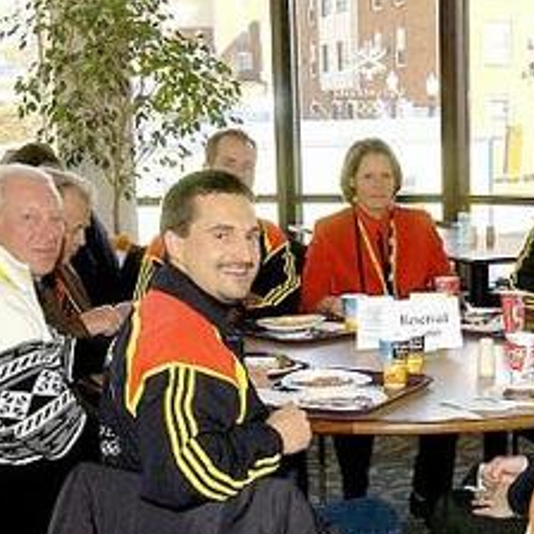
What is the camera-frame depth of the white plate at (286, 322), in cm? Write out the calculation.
Edge pixels: (255, 324), (324, 320)
Real span across the view ≈ 22.4 cm
Span in the image = sqrt((324 - 255)^2 + (324 - 320)^2) = 69 px
Focal length ≈ 1410 px
Depth = focal length * real span / span in the image = 1410 * 22.4 / 69 = 457.7 cm
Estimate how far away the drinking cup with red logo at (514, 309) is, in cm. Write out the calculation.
Edge pixels: (511, 289), (515, 332)
Real span across the view ≈ 12.8 cm
Span in the image = sqrt((515 - 511)^2 + (332 - 289)^2) = 43 px
Depth = focal length * real span / span in the image = 1410 * 12.8 / 43 = 419.7 cm
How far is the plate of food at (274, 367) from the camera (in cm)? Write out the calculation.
Edge pixels: (243, 359), (305, 364)
Real span across the view ≈ 17.1 cm
Span in the image = sqrt((305 - 243)^2 + (364 - 359)^2) = 62 px
Depth = focal length * real span / span in the image = 1410 * 17.1 / 62 = 388.9 cm
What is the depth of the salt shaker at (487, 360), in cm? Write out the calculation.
Edge pixels: (486, 337), (486, 378)
Real span across the view ≈ 11.1 cm
Span in the image = 378 - 337 = 41 px
Depth = focal length * real span / span in the image = 1410 * 11.1 / 41 = 381.7 cm
